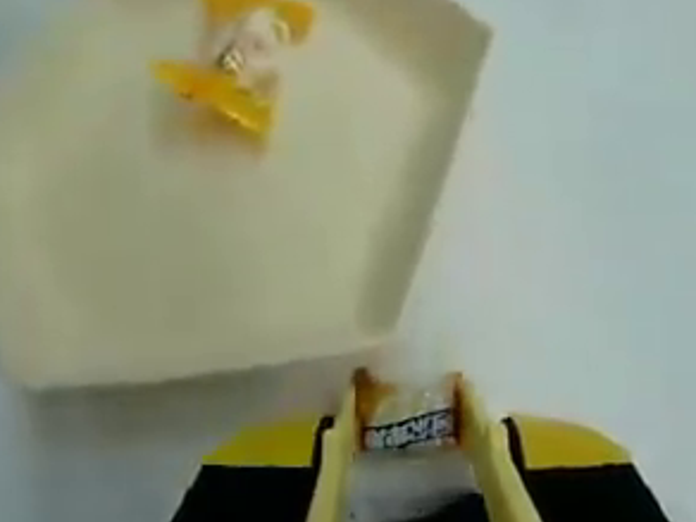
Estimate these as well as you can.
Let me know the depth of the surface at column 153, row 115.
19.2 centimeters
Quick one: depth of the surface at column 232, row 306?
15.9 centimeters
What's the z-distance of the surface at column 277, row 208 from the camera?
17.1 centimeters
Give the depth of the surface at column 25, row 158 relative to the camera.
18.7 centimeters
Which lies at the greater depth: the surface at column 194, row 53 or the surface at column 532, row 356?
the surface at column 194, row 53
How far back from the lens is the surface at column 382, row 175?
17.1 centimeters
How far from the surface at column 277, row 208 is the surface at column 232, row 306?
3.7 centimeters
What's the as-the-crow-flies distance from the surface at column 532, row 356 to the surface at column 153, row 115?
17.0 centimeters
